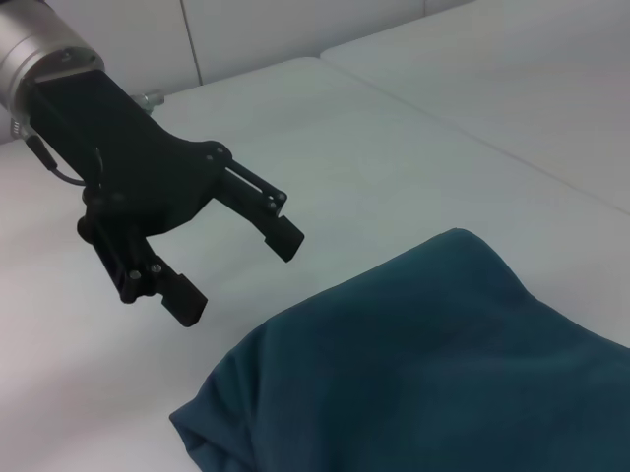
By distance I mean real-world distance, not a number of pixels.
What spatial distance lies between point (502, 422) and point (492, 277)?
0.129 metres

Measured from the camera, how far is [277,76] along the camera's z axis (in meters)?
0.875

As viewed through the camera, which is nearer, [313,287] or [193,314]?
[193,314]

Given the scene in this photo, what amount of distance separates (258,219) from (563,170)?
1.099 feet

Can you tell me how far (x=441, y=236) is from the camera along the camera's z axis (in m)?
0.472

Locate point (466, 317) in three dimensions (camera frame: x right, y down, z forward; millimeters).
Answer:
(99, 54, 409)

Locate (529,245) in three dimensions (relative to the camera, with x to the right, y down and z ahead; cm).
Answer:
(16.4, 0.6, 47.3)

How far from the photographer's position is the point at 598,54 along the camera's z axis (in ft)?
2.538

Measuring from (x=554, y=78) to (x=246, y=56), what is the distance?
1.454 feet

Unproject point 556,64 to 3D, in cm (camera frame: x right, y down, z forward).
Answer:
(29.9, -22.1, 76.6)

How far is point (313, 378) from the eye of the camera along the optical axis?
0.368 meters

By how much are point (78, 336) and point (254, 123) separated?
0.377m

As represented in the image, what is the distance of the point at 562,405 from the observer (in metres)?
0.343

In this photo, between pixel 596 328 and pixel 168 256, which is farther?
pixel 168 256

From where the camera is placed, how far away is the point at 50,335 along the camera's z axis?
0.470m

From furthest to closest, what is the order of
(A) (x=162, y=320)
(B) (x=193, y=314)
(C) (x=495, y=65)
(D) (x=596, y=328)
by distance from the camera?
1. (C) (x=495, y=65)
2. (A) (x=162, y=320)
3. (D) (x=596, y=328)
4. (B) (x=193, y=314)

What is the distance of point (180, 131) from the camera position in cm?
75.7

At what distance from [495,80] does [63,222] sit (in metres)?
0.534

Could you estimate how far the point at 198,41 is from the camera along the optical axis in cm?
86.7

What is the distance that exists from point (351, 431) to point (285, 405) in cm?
4.2

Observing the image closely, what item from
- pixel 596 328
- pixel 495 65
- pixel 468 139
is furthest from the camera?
pixel 495 65

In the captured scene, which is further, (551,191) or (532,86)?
(532,86)

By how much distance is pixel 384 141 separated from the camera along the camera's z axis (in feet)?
2.176
